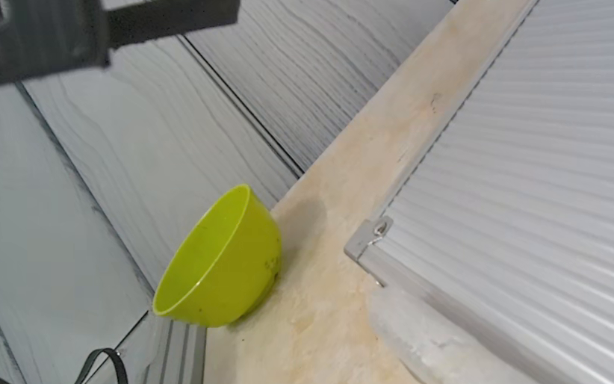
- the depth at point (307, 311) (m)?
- 0.333 m
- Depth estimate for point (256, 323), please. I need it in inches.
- 15.0 in
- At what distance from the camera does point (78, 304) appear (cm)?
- 64.5 cm
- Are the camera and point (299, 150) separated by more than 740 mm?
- nope
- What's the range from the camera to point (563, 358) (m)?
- 0.088 m
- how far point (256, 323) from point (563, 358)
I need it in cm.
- 31.1 cm
